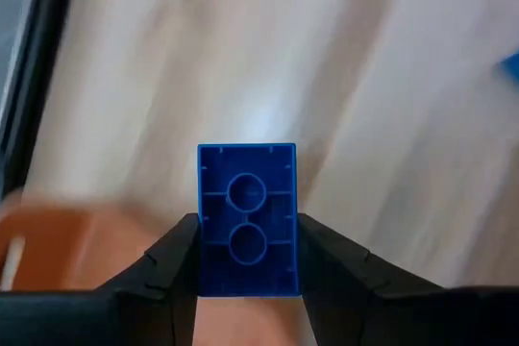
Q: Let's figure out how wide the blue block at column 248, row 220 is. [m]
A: Close to 0.031 meters.
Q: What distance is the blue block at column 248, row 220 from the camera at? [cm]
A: It's 9.9 centimeters away.
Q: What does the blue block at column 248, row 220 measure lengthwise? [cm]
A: 4.8 centimeters.
